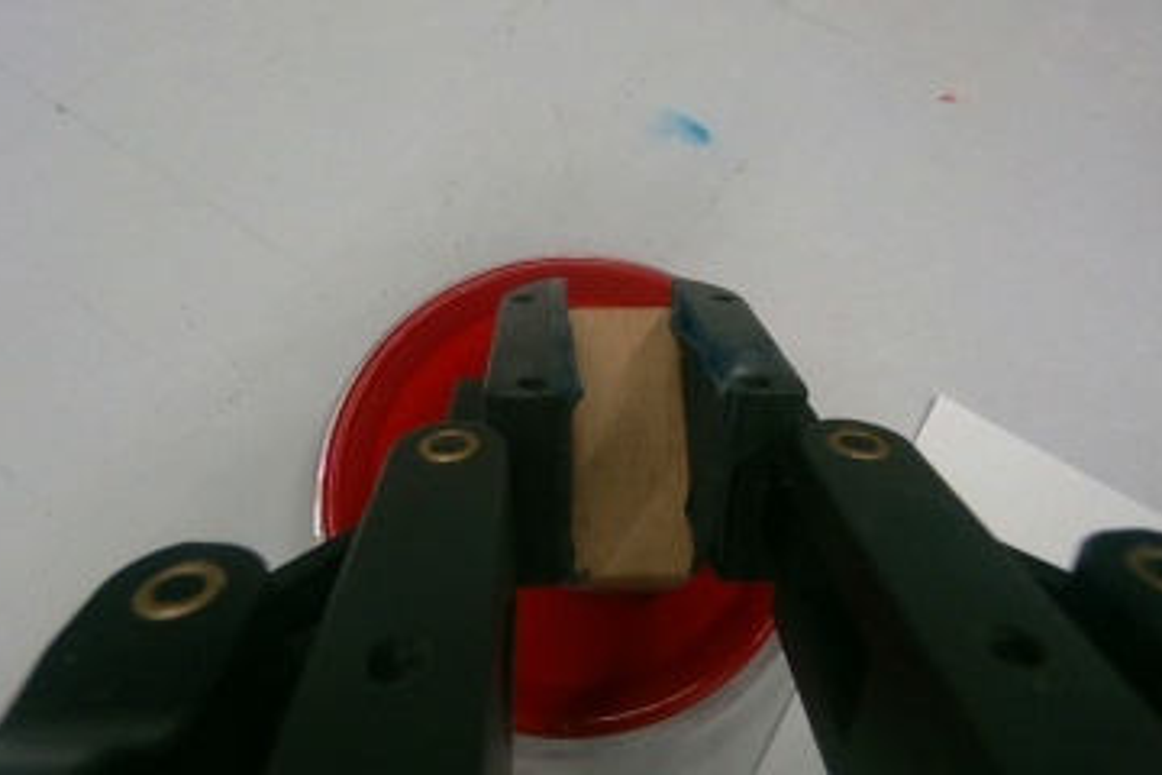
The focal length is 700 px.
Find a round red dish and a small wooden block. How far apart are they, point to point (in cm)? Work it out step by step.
Round red dish: pixel (621, 653), depth ≈ 9.9 cm
Small wooden block: pixel (631, 476), depth ≈ 9.3 cm
Difference in the image plane ≈ 2.6 cm
Depth difference = 9.9 − 9.3 = 0.6 cm
Distance = √(difference in the image plane² + depth difference²) = √(2.6² + 0.6²) = 2.7 cm
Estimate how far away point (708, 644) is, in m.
0.099
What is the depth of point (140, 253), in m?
0.140
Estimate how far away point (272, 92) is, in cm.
15.6
